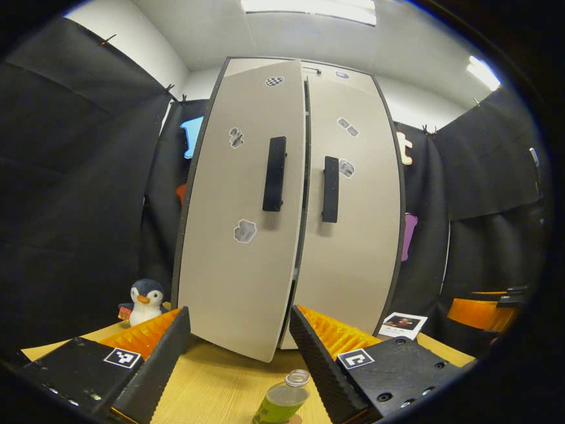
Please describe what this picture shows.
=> A wide-angle view shows a pale two-door cabinet with black handles and stickers, standing on a wooden surface with dark curtains around it, a plush toy to the left, a bottle in front and gripper jaws in the foreground.
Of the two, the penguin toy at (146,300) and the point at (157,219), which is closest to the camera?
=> penguin toy at (146,300)
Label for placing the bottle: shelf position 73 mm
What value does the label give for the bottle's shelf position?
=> The label gives a shelf position of 73 mm.
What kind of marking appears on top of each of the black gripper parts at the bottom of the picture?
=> Each part bears a square black-and-white marker resembling a printed code.
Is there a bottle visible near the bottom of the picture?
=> Yes, there is.
